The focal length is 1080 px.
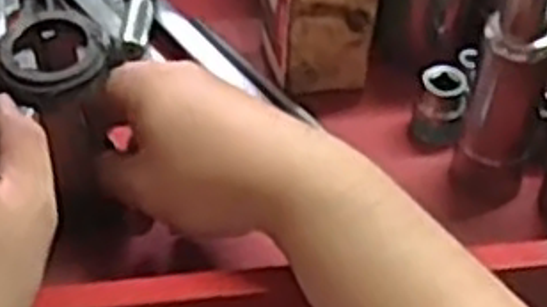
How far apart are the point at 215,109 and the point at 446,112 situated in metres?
0.178

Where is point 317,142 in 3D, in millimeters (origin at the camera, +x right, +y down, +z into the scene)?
(19, -5, 466)

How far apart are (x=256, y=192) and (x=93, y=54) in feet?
0.341

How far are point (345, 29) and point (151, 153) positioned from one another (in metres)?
0.176

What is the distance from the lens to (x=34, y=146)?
461 millimetres

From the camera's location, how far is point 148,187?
47.7cm

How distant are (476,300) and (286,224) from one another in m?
0.086

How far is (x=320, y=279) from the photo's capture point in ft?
1.443

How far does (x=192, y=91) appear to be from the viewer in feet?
1.580

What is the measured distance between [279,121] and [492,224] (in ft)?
0.600

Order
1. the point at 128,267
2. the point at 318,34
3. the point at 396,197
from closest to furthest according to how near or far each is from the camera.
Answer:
the point at 396,197 → the point at 128,267 → the point at 318,34

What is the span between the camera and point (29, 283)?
0.431 metres

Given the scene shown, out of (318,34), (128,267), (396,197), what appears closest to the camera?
(396,197)

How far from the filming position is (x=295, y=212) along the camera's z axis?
446 mm

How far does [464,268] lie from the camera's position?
426mm

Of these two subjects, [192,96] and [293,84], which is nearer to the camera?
[192,96]

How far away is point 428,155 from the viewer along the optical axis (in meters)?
0.606

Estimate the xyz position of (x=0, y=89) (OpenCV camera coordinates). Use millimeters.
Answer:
(-120, -28, 480)

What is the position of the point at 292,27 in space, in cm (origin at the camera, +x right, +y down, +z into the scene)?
(1.0, -7.1, 60.4)

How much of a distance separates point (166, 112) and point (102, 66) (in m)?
0.042

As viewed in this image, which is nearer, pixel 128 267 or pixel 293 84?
pixel 128 267

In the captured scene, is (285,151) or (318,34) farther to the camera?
(318,34)

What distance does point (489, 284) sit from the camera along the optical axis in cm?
42.4
